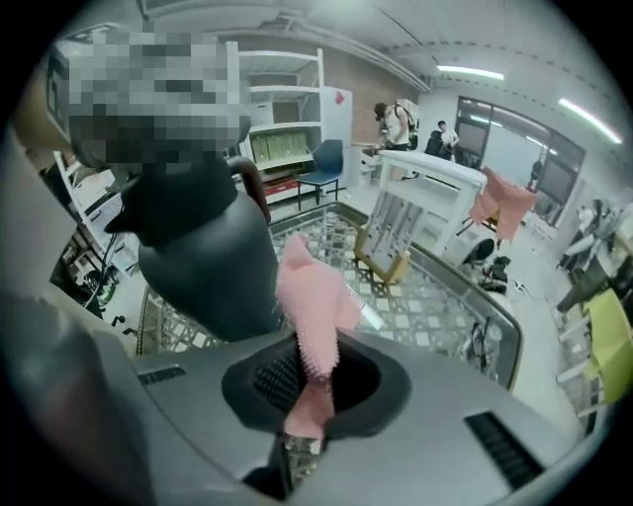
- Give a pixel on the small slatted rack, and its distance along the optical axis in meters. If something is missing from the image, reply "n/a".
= (x=380, y=262), 0.261 metres
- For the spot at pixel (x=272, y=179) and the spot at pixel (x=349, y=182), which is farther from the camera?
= spot at pixel (x=349, y=182)
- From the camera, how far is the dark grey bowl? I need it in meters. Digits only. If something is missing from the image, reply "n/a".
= n/a
